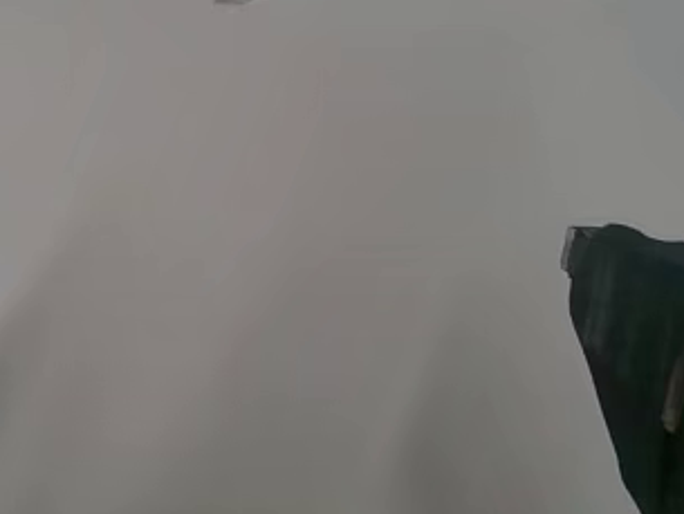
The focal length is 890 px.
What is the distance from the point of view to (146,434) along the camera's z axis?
0.139m

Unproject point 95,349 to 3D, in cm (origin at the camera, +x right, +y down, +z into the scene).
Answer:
(-4.1, 1.5, 14.6)

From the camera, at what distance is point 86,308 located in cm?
15.0

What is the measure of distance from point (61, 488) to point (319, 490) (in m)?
0.038

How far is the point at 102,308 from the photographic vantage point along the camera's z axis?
0.150 m

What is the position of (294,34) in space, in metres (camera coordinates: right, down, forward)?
(-0.010, -0.048, 0.192)

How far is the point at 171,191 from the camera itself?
0.545 feet

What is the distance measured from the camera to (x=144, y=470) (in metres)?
0.135

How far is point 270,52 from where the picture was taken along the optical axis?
0.188 m

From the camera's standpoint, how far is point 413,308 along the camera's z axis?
15.7 cm

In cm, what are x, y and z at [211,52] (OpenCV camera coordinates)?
(-2.8, -4.4, 18.6)

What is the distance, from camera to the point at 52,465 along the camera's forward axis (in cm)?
13.1

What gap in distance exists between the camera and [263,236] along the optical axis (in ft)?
0.536
